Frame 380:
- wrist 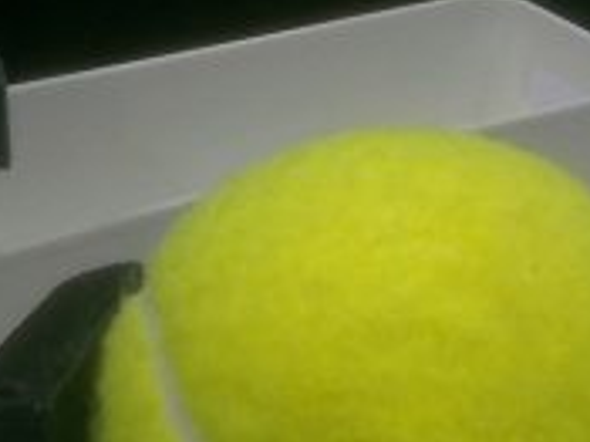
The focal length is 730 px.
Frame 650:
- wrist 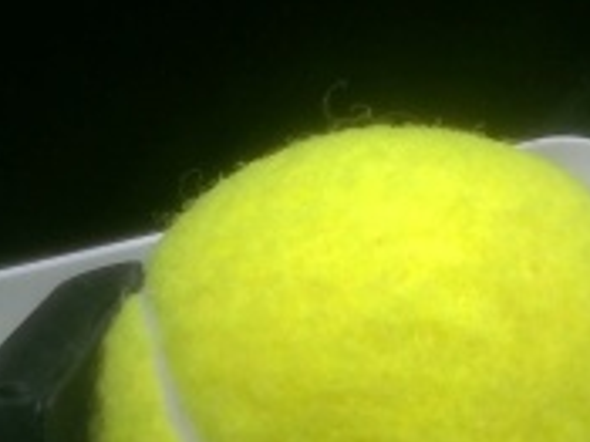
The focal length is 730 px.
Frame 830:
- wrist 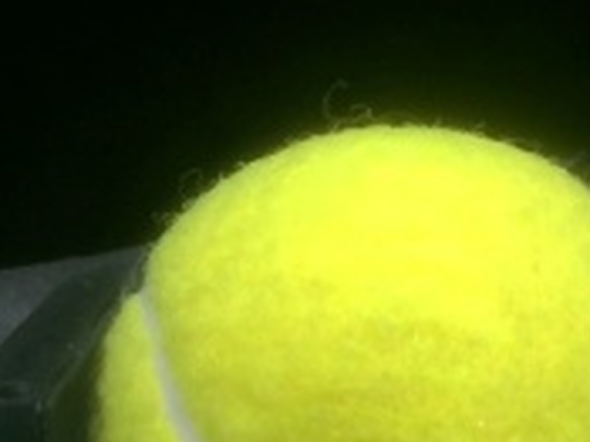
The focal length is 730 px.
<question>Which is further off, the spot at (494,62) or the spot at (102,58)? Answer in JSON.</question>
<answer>{"value": "spot at (494,62)"}</answer>
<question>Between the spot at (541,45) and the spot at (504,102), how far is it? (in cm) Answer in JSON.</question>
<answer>{"value_cm": 9.9}</answer>
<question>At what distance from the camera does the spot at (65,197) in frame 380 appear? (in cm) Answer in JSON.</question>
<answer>{"value_cm": 27.4}</answer>
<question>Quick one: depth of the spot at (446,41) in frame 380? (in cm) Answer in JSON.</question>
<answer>{"value_cm": 31.0}</answer>
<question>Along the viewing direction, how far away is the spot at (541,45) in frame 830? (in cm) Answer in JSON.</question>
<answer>{"value_cm": 109.7}</answer>
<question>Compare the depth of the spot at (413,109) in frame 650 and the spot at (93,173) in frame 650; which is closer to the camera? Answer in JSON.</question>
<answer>{"value": "spot at (93,173) in frame 650"}</answer>
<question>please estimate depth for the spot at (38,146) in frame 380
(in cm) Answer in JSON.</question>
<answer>{"value_cm": 26.3}</answer>
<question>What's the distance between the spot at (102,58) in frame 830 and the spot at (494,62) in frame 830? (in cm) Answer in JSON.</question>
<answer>{"value_cm": 55.9}</answer>
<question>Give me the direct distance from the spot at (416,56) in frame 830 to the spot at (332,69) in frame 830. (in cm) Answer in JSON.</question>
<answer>{"value_cm": 12.6}</answer>
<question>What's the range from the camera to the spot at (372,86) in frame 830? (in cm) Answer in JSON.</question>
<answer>{"value_cm": 103.2}</answer>
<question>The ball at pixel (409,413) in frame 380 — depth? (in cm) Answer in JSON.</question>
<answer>{"value_cm": 6.0}</answer>
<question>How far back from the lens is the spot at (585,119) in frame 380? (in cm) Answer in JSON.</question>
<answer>{"value_cm": 23.5}</answer>
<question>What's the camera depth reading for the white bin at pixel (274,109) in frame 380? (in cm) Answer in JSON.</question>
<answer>{"value_cm": 29.3}</answer>
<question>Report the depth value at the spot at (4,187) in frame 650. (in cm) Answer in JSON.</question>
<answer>{"value_cm": 98.9}</answer>
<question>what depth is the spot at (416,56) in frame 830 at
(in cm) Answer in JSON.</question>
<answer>{"value_cm": 102.7}</answer>
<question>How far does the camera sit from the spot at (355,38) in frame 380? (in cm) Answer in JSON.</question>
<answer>{"value_cm": 29.3}</answer>
